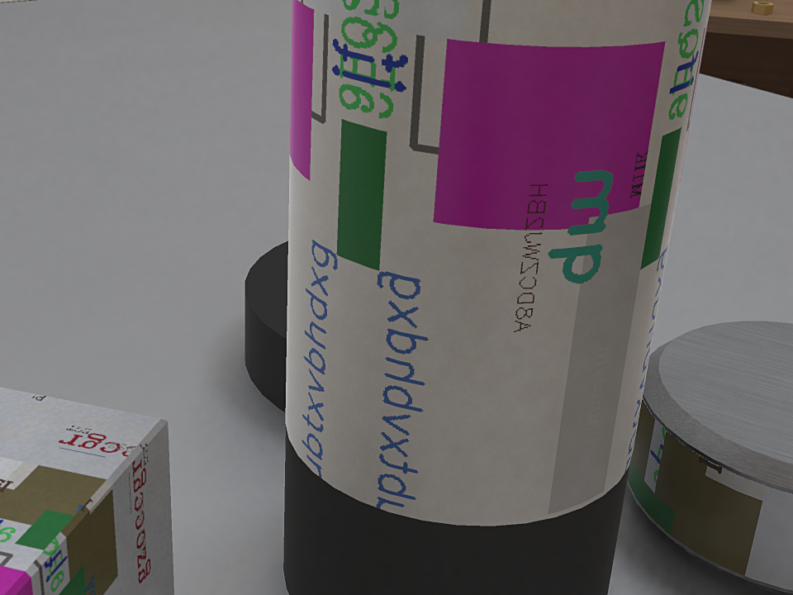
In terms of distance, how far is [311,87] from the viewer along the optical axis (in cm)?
19.3

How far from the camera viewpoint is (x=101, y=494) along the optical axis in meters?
0.162

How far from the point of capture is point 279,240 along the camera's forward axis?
1.429 feet

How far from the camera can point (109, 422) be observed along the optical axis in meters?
0.178

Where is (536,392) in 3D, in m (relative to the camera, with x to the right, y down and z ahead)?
(0.025, 0.017, 0.199)

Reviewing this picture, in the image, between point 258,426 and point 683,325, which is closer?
point 258,426

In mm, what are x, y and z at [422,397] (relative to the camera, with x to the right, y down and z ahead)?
(5, 18, 200)

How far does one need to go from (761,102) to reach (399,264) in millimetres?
547

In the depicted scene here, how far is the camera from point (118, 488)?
16.7cm

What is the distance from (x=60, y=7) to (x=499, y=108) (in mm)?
715

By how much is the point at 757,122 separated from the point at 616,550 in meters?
0.428

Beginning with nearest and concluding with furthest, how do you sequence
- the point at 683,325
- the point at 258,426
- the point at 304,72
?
the point at 304,72, the point at 258,426, the point at 683,325

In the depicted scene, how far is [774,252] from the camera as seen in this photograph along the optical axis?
17.88 inches

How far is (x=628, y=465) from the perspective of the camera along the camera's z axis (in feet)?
0.756

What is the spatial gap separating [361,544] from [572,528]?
42mm

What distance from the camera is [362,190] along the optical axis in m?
0.190

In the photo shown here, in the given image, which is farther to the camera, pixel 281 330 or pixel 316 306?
pixel 281 330

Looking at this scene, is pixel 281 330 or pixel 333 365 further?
pixel 281 330

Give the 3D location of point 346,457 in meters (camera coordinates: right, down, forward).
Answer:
(-0.010, 0.031, 0.213)

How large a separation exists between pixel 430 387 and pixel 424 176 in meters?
0.039

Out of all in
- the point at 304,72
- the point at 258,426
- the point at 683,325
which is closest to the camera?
the point at 304,72

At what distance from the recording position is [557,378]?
0.654ft
